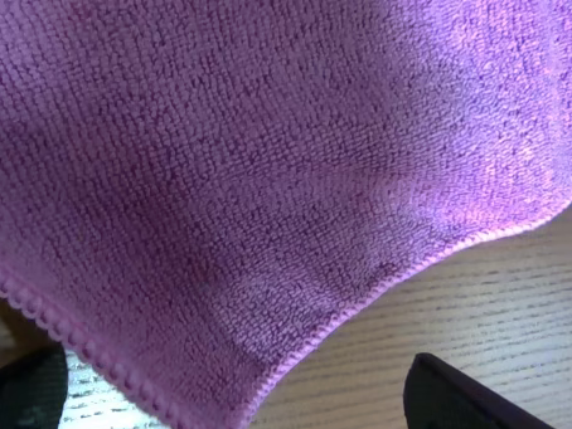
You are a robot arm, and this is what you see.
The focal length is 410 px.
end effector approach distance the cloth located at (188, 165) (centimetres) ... 2.0
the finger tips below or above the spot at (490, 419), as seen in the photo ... above
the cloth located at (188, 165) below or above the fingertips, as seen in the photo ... above
